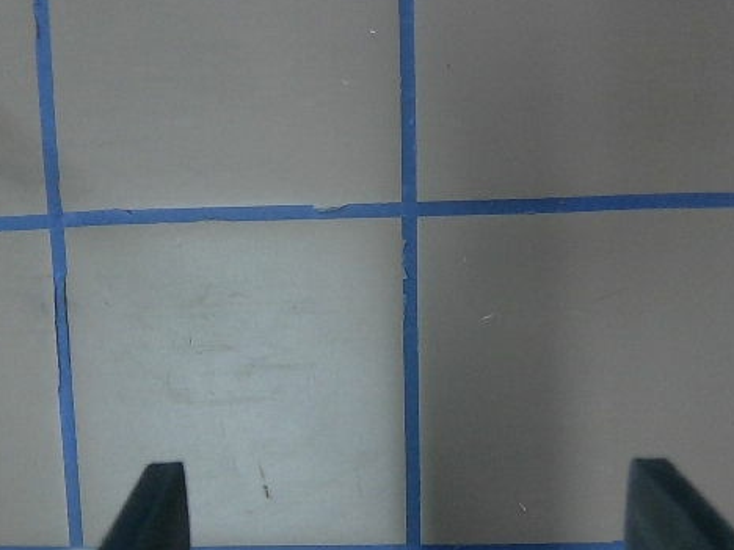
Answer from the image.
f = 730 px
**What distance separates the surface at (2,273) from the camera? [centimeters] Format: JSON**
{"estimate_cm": 49.8}

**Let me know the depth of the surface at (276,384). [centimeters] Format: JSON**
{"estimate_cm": 50.0}

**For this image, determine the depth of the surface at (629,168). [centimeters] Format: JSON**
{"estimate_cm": 48.3}

